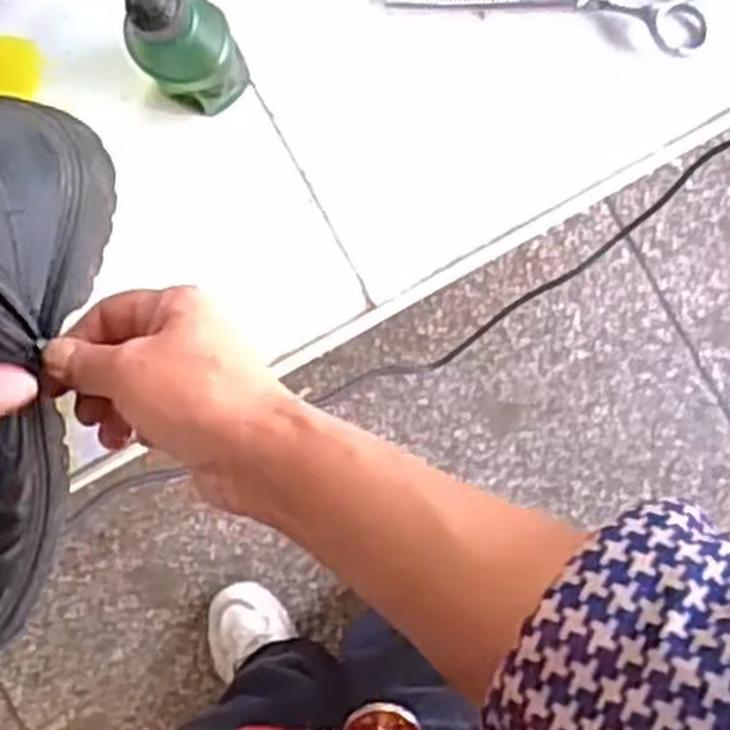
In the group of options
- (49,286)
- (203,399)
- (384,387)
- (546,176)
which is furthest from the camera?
(384,387)

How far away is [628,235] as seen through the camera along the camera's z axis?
1255 millimetres

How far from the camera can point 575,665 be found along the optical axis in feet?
0.884

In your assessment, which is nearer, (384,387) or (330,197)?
(330,197)

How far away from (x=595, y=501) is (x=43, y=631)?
0.679m

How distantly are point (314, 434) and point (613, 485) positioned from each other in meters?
0.955

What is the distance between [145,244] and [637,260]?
882mm

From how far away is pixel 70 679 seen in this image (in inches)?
49.16

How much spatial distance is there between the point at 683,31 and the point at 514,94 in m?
0.078

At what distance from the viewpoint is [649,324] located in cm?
124.8

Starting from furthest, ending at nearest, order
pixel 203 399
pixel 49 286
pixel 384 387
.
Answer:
pixel 384 387, pixel 49 286, pixel 203 399

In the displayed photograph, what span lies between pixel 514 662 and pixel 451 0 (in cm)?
31.3

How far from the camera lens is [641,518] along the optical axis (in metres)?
0.294

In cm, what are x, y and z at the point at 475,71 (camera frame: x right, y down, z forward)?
(5.0, -13.4, 48.2)

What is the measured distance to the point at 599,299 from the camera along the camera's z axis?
124.9cm

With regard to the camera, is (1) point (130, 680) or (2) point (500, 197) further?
(1) point (130, 680)

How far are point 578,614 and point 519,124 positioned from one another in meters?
0.271

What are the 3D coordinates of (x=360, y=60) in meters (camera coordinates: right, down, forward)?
(-0.002, -0.139, 0.480)

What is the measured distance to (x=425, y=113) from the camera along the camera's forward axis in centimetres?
48.3

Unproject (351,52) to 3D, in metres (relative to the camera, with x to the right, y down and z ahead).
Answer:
(-0.007, -0.143, 0.479)

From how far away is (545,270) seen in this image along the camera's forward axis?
4.100 feet

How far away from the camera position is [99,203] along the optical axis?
452 mm
